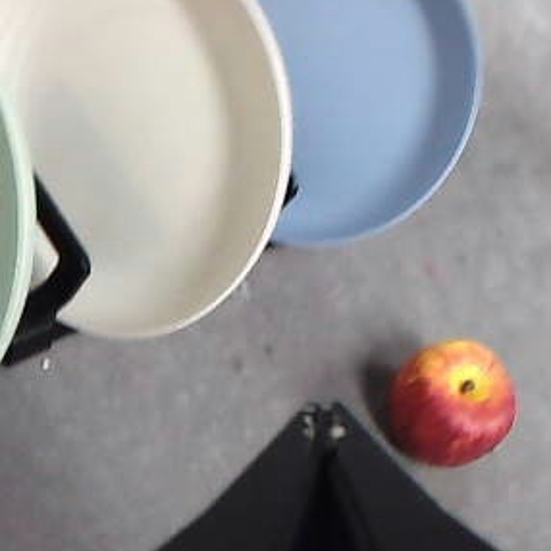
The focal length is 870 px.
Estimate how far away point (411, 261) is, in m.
0.62
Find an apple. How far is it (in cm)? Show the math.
Position in the image: (451, 392)
Edge pixels: (390, 402), (515, 402)
Size in the image = 515 - 390 = 125 px
True size ≈ 7.2 cm
Distance from the camera = focal length × true size / size in the image = 870 × 7.2 / 125 = 50.1 cm
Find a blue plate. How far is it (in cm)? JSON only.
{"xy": [370, 16], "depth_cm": 50.4}
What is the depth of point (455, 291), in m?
0.62
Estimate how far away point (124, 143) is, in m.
0.43
